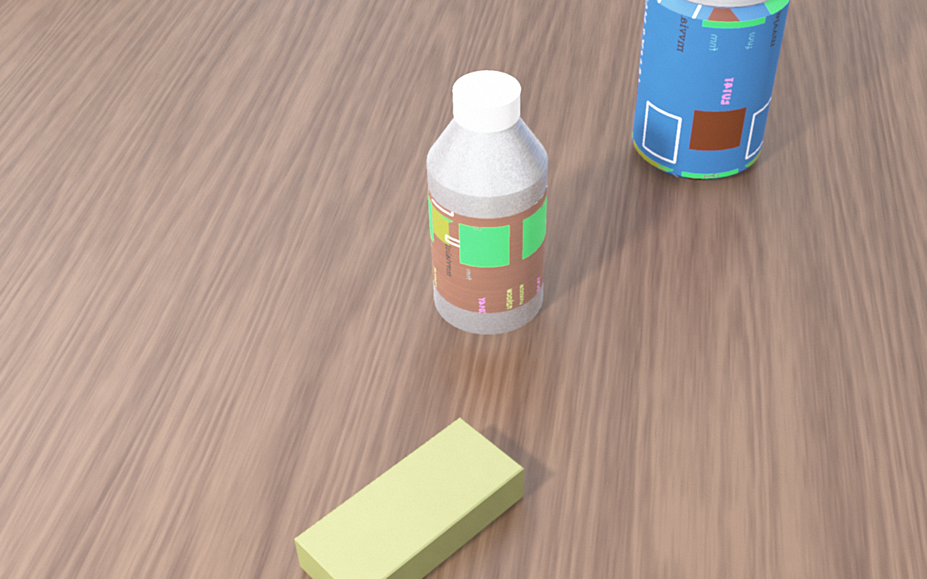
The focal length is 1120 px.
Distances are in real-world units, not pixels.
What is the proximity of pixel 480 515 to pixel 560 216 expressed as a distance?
8.56 inches

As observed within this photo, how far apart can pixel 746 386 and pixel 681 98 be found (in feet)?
0.563

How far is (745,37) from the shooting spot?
1.914 ft

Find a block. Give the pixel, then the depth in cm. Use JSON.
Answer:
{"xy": [415, 510], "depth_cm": 46.0}

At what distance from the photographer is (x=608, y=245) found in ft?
2.007

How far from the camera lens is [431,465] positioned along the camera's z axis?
477mm

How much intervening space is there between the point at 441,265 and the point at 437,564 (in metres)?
0.152

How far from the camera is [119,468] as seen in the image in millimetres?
505

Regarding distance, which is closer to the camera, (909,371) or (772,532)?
(772,532)

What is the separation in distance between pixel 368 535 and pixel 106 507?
0.408 ft

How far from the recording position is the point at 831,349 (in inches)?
21.68

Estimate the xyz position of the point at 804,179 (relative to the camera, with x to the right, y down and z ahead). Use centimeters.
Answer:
(19.9, -6.4, 65.2)

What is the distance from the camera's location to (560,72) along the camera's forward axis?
742 mm

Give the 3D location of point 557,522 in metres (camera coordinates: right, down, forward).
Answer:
(0.040, 0.100, 0.479)

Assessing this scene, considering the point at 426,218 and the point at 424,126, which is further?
the point at 424,126

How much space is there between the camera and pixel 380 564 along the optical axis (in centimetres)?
44.1

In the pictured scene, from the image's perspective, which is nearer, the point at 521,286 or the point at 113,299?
the point at 521,286

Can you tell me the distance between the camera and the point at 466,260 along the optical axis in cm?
53.2
